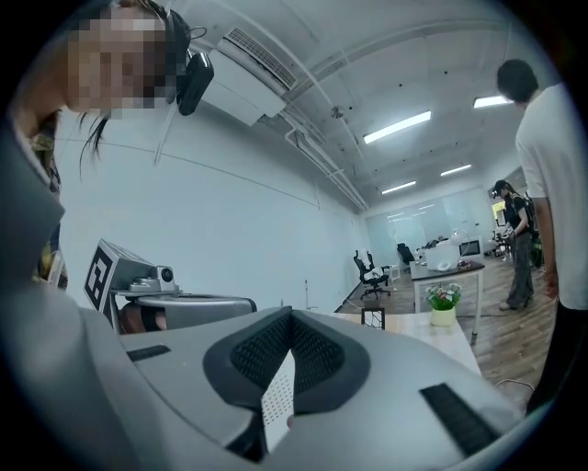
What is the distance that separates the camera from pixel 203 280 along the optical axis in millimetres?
903

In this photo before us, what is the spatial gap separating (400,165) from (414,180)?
0.59 m

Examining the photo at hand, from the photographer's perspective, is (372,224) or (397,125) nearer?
(397,125)

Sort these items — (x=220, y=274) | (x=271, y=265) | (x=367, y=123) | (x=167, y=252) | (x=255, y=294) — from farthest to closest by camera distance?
(x=367, y=123), (x=271, y=265), (x=255, y=294), (x=220, y=274), (x=167, y=252)

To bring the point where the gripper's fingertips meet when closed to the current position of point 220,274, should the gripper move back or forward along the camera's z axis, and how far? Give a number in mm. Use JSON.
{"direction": "forward", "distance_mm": 900}

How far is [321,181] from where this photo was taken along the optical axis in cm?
284.1

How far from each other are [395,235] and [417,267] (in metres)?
2.92

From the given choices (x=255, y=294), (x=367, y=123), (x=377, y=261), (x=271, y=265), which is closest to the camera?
(x=255, y=294)

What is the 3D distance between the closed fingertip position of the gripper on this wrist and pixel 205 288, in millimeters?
1077

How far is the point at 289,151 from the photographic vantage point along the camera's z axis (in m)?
2.20

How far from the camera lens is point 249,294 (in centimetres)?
114.6

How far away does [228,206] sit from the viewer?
1193 mm

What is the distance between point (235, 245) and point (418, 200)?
16.074 feet

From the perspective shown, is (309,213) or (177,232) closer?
(177,232)

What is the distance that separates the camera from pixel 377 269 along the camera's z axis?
250.7cm

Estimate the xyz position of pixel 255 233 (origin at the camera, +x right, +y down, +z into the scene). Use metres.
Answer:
(-0.372, -0.016, 1.360)

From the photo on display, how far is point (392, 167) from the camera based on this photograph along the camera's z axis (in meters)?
3.21

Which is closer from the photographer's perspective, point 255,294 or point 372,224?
point 255,294

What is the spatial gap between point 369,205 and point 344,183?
224.6 cm

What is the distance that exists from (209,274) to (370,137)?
2.41 m

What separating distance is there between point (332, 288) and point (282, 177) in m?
1.95

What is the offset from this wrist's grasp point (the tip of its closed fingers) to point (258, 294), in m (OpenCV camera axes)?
(-0.313, 0.511, 1.109)

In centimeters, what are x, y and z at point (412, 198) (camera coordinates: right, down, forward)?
(365.3, -111.9, 338.4)

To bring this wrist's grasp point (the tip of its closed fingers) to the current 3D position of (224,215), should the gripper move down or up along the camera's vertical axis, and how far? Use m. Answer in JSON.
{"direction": "up", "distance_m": 0.223}

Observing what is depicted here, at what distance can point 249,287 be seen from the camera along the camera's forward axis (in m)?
1.17

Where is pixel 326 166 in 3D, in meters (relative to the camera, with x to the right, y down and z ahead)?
(0.578, -1.159, 2.186)

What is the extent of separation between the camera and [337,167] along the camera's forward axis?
7.153 feet
